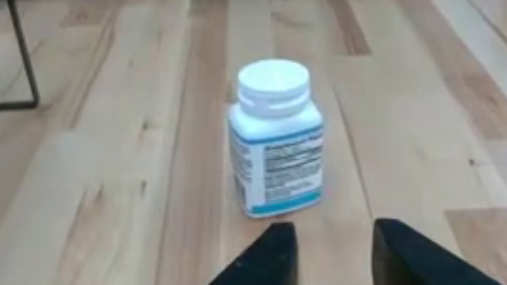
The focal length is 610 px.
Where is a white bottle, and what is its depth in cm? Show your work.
Pixel: (277, 125)
Edges: (229, 137), (322, 137)
Size in pixels = 322 - 229 = 93 px
Physical size: about 5.2 cm
Depth = focal length * physical size / size in pixels = 610 * 5.2 / 93 = 34.1 cm
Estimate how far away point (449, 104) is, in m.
0.476
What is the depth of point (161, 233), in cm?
35.6
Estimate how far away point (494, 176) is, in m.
0.393
